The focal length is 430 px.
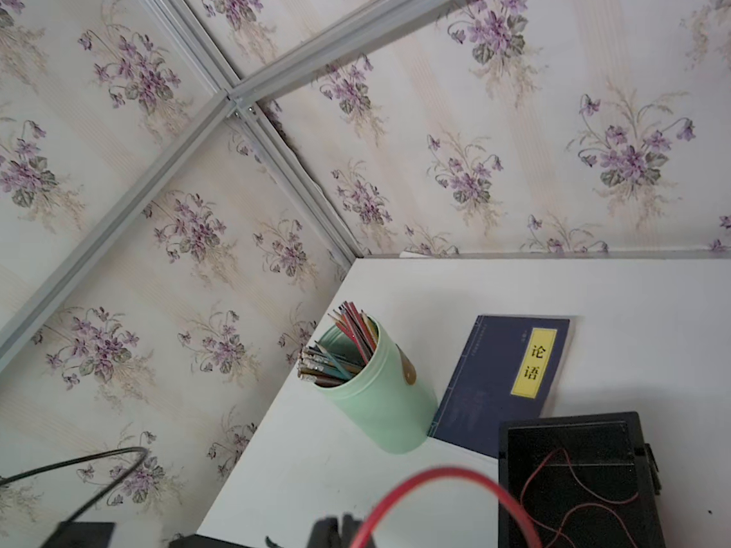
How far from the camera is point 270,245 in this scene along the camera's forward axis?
0.828m

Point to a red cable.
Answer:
(434,474)

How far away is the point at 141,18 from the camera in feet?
2.125

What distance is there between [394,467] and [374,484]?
0.034 metres

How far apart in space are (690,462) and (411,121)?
1.633 ft

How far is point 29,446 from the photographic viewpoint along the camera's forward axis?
55.3cm

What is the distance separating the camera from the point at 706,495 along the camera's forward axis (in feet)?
1.284

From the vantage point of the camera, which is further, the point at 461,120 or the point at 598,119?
the point at 461,120

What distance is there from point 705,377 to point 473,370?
0.236 m

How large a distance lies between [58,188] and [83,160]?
0.052m

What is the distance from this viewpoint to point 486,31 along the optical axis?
515 millimetres

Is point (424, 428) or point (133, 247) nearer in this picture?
point (424, 428)

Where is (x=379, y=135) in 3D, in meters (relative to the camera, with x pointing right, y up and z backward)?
(0.020, 0.204, -0.704)

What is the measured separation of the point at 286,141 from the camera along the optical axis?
0.824m

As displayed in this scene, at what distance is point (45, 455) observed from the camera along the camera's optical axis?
0.565 metres

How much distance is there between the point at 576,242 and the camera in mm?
652

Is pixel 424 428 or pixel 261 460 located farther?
pixel 261 460

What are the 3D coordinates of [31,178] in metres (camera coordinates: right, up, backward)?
(-0.450, 0.120, -0.554)
